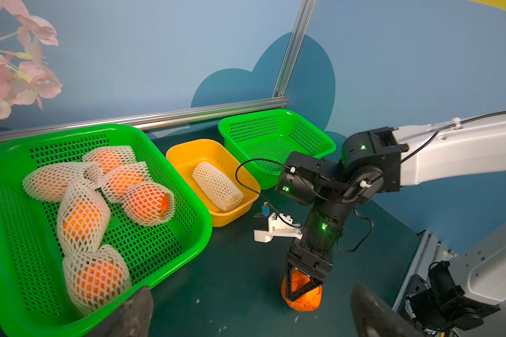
jaw alignment to the perforated green plastic basket at (x=36, y=310): 26.7cm to the left, 16.4cm down
gripper tip distance to the orange at (x=146, y=203): 33.6cm
TCP approach offset of the perforated green plastic basket at (x=36, y=310): 8.2cm
